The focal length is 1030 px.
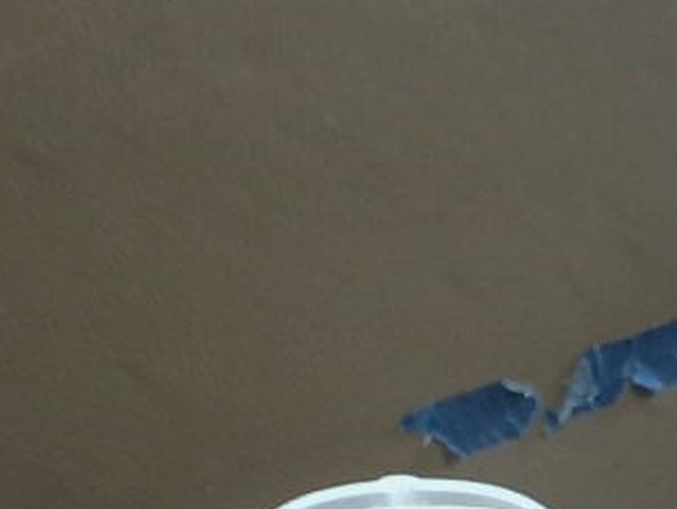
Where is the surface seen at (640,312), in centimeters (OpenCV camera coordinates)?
(4.9, 0.9, 16.8)

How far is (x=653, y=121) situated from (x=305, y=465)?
0.260 feet

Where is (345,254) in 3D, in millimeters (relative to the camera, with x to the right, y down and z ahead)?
(1, 0, 167)

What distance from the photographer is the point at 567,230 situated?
168 mm

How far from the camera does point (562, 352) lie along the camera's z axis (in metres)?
0.168

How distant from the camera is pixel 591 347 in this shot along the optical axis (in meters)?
0.168

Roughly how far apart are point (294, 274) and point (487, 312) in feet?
0.105

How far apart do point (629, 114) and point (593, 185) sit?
0.013 metres

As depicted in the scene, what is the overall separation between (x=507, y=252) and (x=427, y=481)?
4.0 centimetres

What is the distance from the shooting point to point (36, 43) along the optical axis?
6.52 inches

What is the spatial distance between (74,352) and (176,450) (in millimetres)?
23

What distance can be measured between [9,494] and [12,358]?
22mm

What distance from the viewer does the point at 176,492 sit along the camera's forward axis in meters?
0.167

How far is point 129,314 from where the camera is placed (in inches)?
6.55

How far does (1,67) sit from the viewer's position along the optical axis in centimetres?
16.6

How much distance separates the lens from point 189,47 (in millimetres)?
166

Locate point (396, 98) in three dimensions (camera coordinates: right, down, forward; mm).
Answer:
(9, -25, 167)

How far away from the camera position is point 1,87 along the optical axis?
0.166 m
